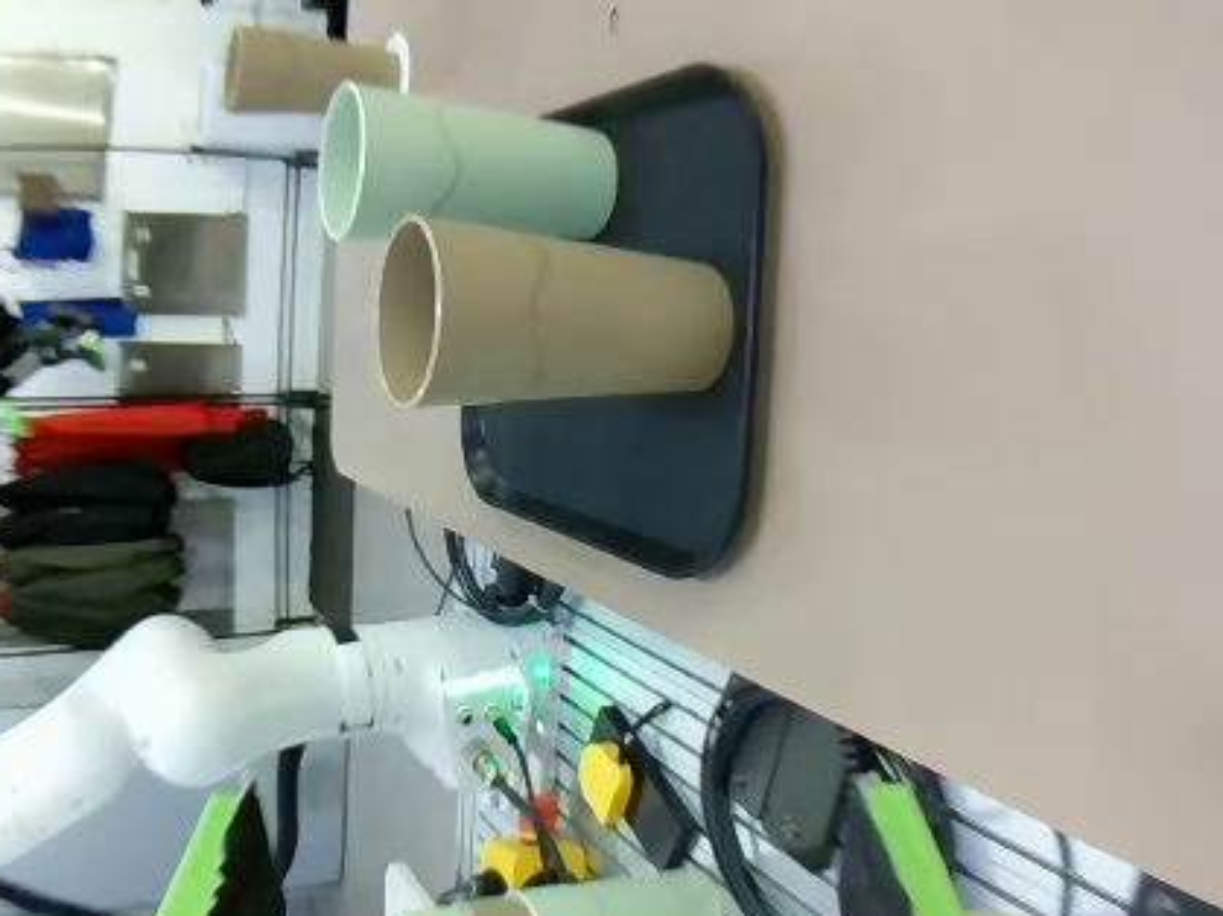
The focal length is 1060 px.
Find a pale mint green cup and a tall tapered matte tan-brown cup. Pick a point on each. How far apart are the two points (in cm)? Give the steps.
Pale mint green cup: at (398, 156), depth ≈ 51.6 cm
Tall tapered matte tan-brown cup: at (488, 313), depth ≈ 43.4 cm
Offset in the image plane ≈ 11.1 cm
Depth offset = 51.6 - 43.4 = 8.2 cm
Total distance = sqrt(offset in the image plane^2 + depth offset^2) = sqrt(11.1^2 + 8.2^2) = 13.8 cm
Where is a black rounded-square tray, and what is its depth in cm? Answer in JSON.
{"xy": [637, 476], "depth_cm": 58.8}
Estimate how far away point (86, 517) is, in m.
3.785
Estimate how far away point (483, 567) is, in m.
1.074
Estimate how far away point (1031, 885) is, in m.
0.510
